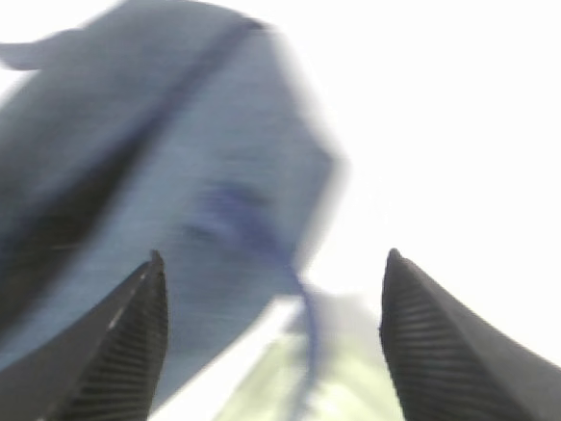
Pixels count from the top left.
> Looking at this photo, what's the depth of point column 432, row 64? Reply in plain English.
Roughly 332mm from the viewpoint.
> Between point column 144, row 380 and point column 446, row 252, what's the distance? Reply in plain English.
It comes to 257mm.
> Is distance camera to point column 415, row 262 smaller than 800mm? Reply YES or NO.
YES
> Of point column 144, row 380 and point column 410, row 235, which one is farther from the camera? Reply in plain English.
Point column 410, row 235, I'd say.
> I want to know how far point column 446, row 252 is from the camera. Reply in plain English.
That's 319mm.
